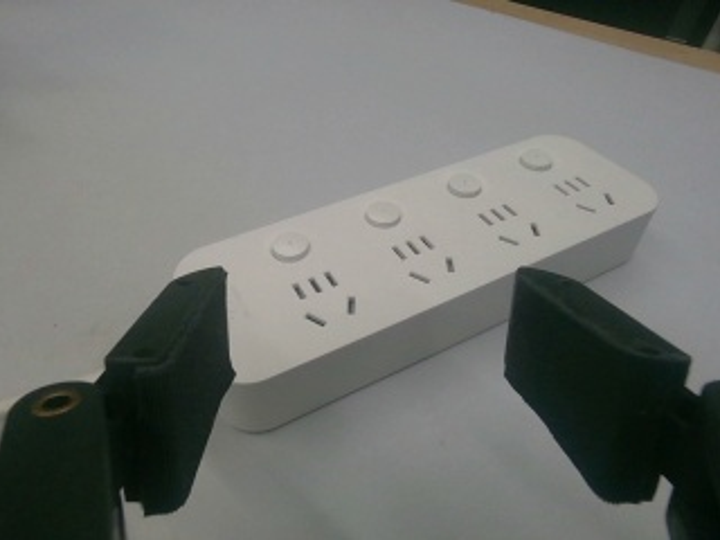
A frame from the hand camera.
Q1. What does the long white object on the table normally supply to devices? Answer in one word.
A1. Electricity

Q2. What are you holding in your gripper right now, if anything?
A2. I'm not holding anything; my gripper's jaws are open with nothing gripped between them.

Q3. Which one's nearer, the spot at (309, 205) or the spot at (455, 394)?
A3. The spot at (455, 394)

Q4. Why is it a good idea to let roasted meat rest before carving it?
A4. Resting helps the meat keep more of its juices when it is cut.

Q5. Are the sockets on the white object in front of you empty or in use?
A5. All of its sockets are empty, with nothing plugged in.

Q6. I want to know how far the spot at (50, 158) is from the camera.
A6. About 0.278 m

